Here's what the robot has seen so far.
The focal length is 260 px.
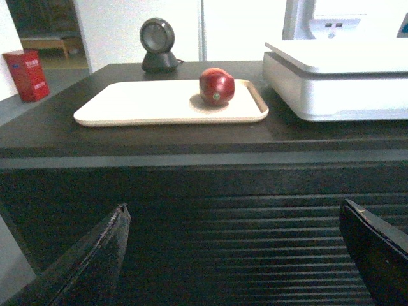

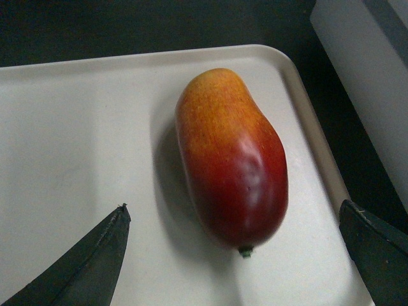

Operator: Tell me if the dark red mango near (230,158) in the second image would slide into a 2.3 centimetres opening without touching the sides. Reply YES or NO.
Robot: NO
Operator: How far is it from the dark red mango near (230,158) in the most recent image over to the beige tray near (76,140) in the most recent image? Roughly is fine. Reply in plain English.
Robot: Straight-line distance, the dark red mango near (230,158) in the most recent image to the beige tray near (76,140) in the most recent image: 12 centimetres.
